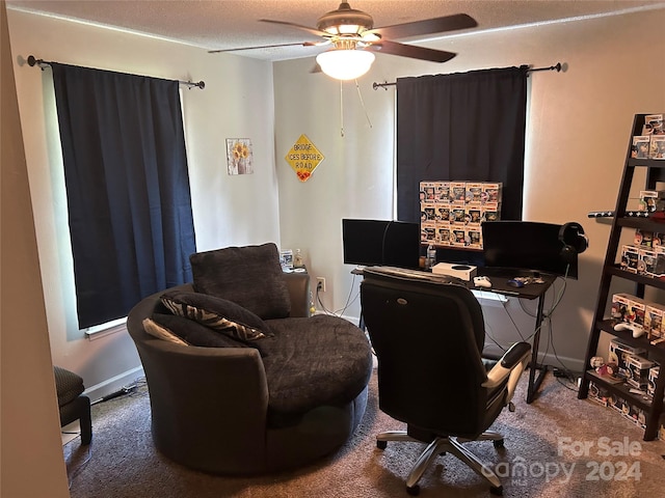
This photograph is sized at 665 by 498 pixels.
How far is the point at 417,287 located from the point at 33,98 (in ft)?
7.69

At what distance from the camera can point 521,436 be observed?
2814mm

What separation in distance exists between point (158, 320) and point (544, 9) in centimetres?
265

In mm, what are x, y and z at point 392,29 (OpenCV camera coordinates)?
(247, -908, 2141)

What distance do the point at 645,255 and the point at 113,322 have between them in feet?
10.6

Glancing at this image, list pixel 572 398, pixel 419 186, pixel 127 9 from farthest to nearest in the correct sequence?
1. pixel 419 186
2. pixel 572 398
3. pixel 127 9

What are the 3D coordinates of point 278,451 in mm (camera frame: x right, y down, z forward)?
(-256, 974, 2482)

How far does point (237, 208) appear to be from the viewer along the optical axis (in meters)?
4.29

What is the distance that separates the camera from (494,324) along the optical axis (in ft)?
12.6

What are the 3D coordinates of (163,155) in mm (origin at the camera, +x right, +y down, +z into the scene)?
(-1144, -637, 3510)

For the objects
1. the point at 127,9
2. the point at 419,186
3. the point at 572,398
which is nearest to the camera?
the point at 127,9

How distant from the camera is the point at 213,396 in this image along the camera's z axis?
2371 mm

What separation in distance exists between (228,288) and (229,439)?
1.05 metres

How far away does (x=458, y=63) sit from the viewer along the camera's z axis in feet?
11.9

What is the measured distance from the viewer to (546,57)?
3.32m

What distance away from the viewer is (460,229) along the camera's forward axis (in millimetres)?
3691

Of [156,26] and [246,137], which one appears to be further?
[246,137]

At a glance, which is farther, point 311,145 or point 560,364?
point 311,145

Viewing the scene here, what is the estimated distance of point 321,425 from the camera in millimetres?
2557

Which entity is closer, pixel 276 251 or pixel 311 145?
pixel 276 251

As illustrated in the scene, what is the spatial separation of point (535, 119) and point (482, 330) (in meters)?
1.95

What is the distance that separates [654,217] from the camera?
9.07 feet

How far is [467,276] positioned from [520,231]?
0.44 meters
